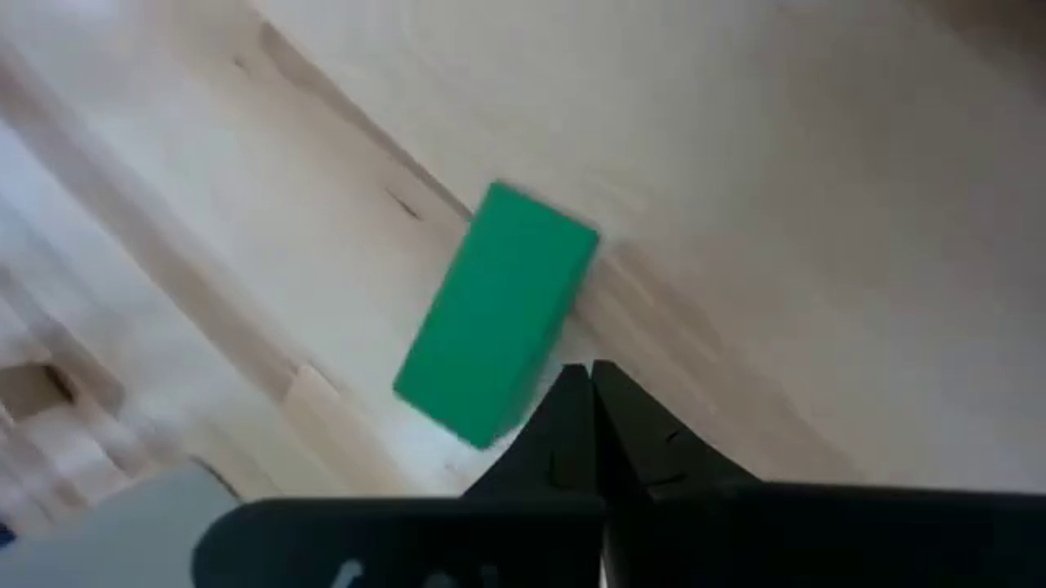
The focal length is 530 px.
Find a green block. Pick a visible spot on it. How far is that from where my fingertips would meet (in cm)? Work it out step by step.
Where the fingertips would meet: pixel (580, 386), depth ≈ 10.9 cm
Green block: pixel (492, 325), depth ≈ 11.8 cm
Ahead = object depth − fingertip depth = 11.8 − 10.9 = 0.9 cm
Right of the fingertips ≈ -1.9 cm
Down from the fingertips ≈ -1.2 cm
Distance = √(ahead² + right² + down²) = √(0.9² + (-1.9)² + (-1.2)²) = 2.4 cm
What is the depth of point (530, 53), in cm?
10.6
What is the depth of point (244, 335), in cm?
19.7
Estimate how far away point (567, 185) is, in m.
0.112
